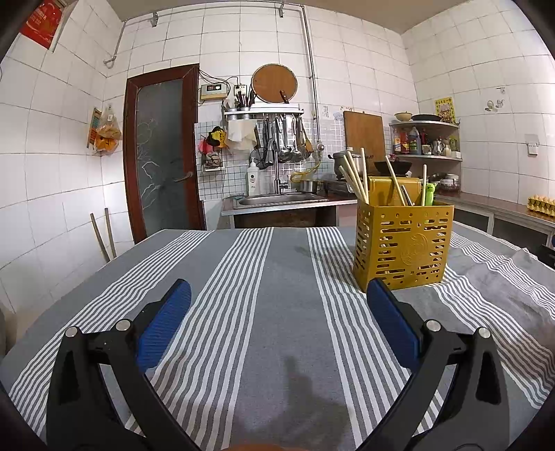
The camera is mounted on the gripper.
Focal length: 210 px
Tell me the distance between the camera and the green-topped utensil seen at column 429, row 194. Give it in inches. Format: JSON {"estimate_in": 12.2}
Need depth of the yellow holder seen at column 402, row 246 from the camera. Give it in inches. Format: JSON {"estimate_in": 10.6}
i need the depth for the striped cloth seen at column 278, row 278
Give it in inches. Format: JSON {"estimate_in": 13.8}
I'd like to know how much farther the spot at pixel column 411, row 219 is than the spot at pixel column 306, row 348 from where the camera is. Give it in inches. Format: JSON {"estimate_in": 2.6}
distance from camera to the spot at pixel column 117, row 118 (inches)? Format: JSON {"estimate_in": 48.6}
